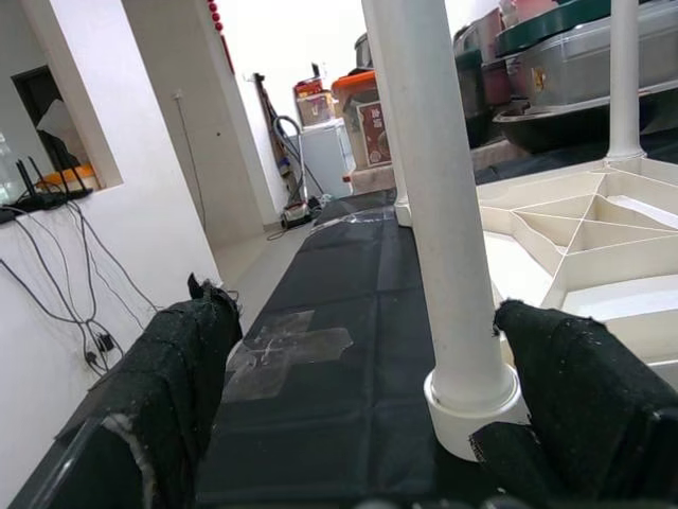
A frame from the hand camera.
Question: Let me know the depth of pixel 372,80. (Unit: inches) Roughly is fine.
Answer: Approx. 47 in.

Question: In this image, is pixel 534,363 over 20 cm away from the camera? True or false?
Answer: False.

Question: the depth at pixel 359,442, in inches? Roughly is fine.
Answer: Approx. 10 in.

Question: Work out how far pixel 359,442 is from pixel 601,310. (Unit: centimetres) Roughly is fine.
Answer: Approx. 21 cm.

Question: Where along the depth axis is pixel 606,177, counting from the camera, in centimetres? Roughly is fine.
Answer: Approx. 54 cm.

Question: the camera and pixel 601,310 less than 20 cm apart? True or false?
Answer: False.

